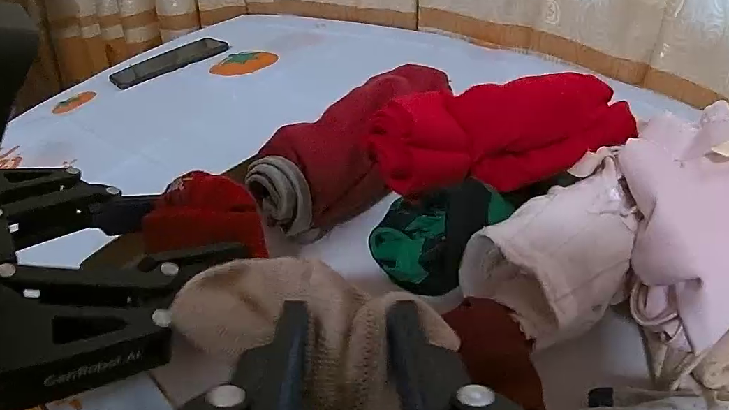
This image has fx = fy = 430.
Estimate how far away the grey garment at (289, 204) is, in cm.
23.1
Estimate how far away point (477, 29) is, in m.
0.502
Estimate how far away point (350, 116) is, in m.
0.238
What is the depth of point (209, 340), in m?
0.119
